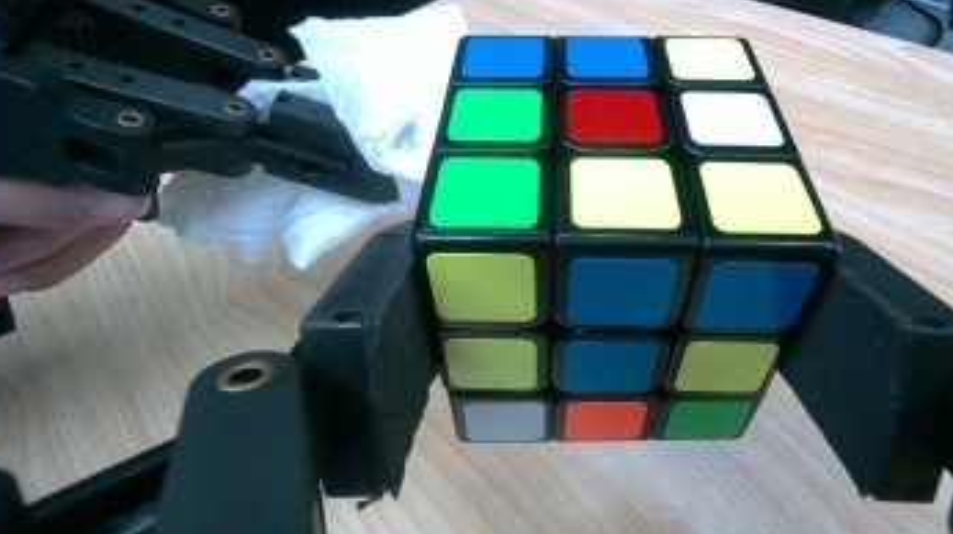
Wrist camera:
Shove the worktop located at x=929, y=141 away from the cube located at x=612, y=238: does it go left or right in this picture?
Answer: right
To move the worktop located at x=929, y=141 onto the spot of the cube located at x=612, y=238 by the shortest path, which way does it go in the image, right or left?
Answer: left
